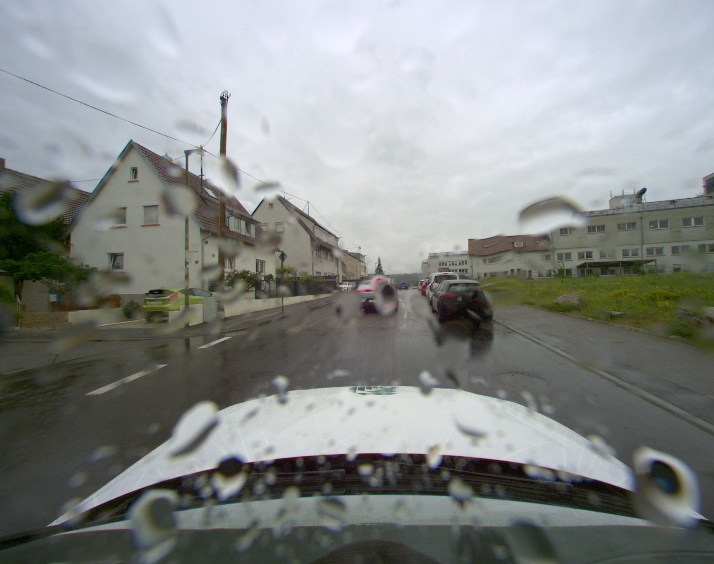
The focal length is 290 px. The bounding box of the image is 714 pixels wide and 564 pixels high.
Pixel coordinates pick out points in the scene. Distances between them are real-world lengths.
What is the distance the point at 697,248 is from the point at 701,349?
68933 millimetres

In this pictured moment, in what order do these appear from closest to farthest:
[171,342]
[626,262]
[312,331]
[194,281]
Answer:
[312,331], [171,342], [194,281], [626,262]

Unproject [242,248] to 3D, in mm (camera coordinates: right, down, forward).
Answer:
(-8282, -2454, 21617)

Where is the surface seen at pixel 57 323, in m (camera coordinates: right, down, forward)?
(-13.93, 1.90, 14.28)

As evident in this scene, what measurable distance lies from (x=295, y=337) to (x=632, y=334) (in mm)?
7939

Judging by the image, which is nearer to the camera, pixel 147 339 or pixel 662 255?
pixel 147 339

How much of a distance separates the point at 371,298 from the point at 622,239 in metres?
63.2

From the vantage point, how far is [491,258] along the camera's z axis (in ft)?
201

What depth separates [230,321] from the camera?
1147cm

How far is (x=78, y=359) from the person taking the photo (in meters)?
6.92

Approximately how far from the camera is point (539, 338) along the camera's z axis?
684cm

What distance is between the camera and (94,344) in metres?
8.63

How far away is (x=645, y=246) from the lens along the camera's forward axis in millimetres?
51192

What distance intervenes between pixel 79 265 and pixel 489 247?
2521 inches

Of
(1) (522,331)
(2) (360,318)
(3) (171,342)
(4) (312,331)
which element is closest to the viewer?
(1) (522,331)

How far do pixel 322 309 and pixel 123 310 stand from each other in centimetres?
1122

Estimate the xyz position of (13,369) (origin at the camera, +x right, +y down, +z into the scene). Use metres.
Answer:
(-6.95, 1.74, 6.28)

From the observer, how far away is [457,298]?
9.50m

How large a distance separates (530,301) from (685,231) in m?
61.5

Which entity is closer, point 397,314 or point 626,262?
point 397,314

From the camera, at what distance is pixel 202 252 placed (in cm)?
1731

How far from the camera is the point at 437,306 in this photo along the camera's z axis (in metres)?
10.4

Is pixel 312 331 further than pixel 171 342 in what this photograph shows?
No
